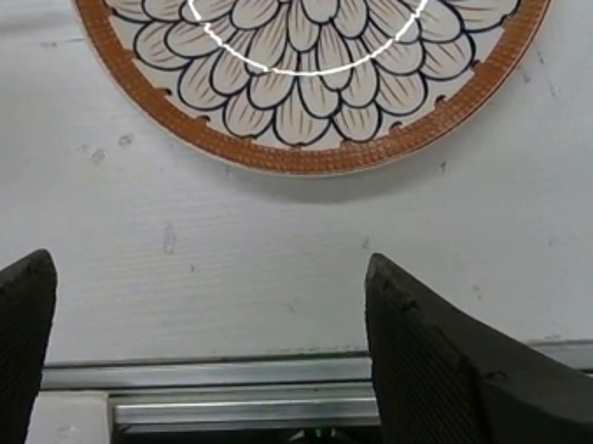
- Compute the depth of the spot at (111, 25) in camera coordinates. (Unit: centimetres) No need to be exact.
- I'd say 29 centimeters.
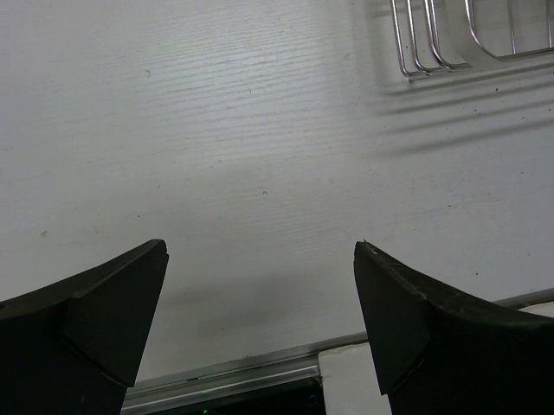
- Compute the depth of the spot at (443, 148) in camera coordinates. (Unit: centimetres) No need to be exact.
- I'd say 28 centimeters.
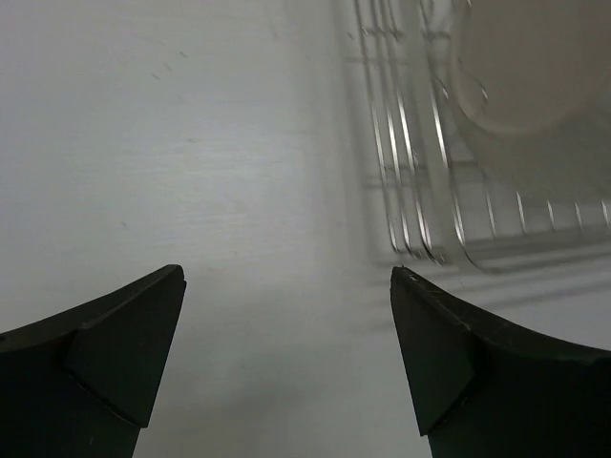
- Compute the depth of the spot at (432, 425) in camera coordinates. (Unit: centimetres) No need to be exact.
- I'd say 10 centimeters.
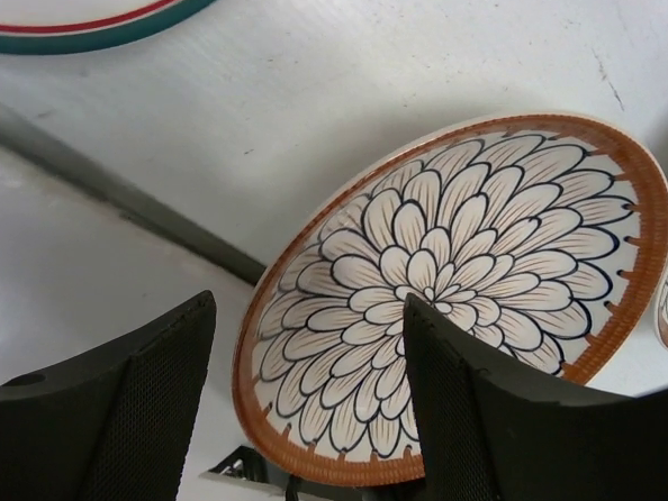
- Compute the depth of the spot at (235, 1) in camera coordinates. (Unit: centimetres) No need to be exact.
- I'd say 13 centimeters.
